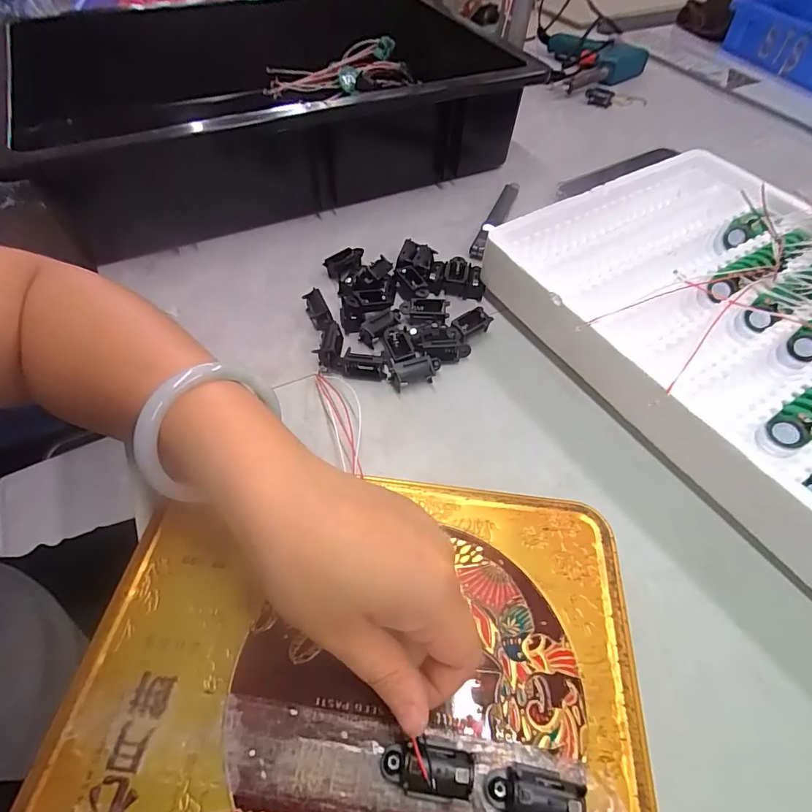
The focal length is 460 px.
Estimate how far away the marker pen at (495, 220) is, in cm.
41.8
